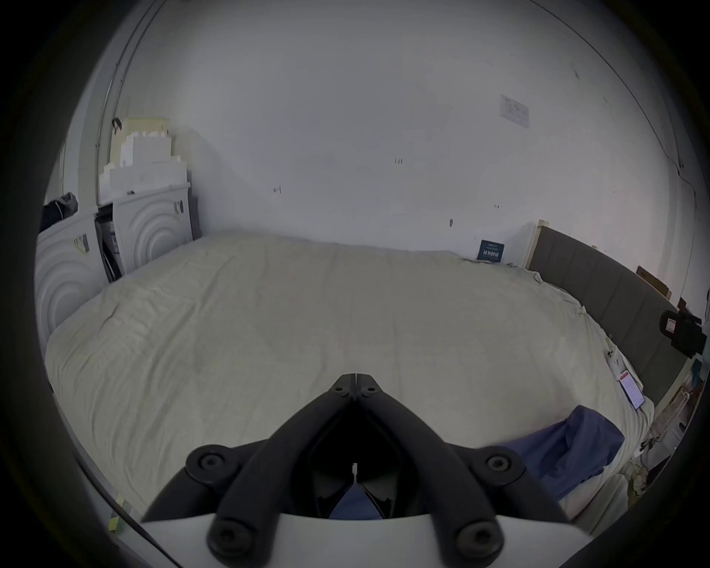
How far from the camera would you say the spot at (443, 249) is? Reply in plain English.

Relative to the camera, the spot at (443, 249) sits at a depth of 113.6 cm.

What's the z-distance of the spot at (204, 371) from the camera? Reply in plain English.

The spot at (204, 371) has a depth from the camera of 29.9 cm.

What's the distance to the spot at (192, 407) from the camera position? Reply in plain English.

The spot at (192, 407) lies at roughly 23.2 cm from the camera.

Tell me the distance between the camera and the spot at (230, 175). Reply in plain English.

The camera's distance to the spot at (230, 175) comes out to 101.4 cm.

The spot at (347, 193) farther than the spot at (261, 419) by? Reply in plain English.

The range offset of the spot at (347, 193) beyond the spot at (261, 419) is 79.0 cm.

